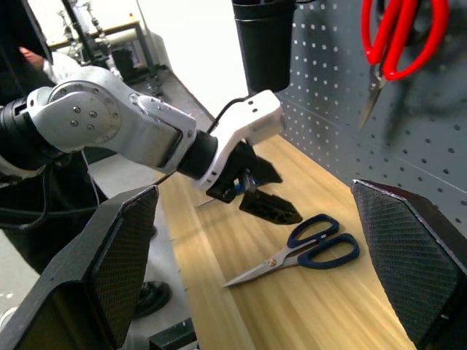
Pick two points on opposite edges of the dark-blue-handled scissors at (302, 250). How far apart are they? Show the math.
True size ≈ 15.4 cm
Opposite edges: (234, 278), (346, 233)
Size in the image = sqrt((346 - 234)^2 + (278 - 233)^2) = 121 px
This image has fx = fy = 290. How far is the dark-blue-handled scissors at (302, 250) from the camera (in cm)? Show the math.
Depth = focal length * true size / size in the image = 290 * 15.4 / 121 = 36.9 cm
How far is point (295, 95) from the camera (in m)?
0.50
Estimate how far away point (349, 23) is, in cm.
31.9
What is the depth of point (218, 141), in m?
0.29
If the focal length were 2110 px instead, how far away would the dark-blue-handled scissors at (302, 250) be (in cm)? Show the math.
Depth = focal length * true size / size in the image = 2110 * 15.4 / 121 = 268.5 cm
